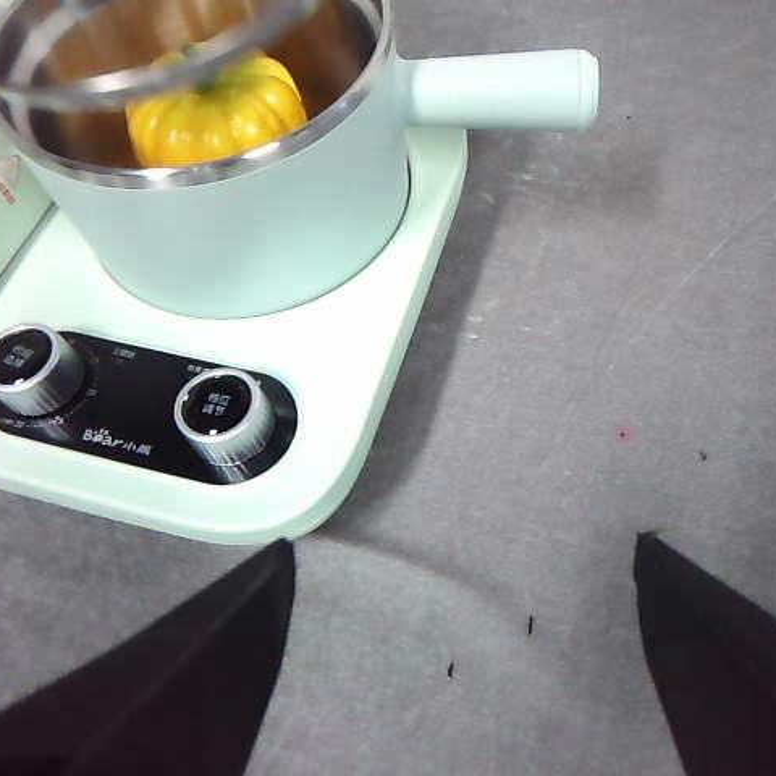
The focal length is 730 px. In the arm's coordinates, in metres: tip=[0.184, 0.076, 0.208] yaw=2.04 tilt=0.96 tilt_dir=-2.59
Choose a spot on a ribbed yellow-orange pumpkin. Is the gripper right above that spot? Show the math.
Ribbed yellow-orange pumpkin: pixel (214, 110)
Going straight down, the gripper lands at: (515, 739)
Error right in the image ~ -0.116 m
Error up in the image ~ 0.229 m
Image right, in the arm's axes = (cos(yaw), sin(yaw)) = (cos(2.04), sin(2.04)) = (-0.452, 0.892)
Image up, in the arm's axes = (-sin(yaw), cos(yaw)) = (-0.892, -0.452)
Move = error right * image right + error up * image up = -0.116 * (-0.452, 0.892) + 0.229 * (-0.892, -0.452) = (-0.152, -0.207) m
New position = tip + move = (0.184, 0.076) + (-0.152, -0.207) = (0.032, -0.131) m
Distance to move = sqrt((-0.152)**2 + (-0.207)**2) = 0.257 m
Lined up (within 0.02 m)? 0.257 >= 0.02, so no
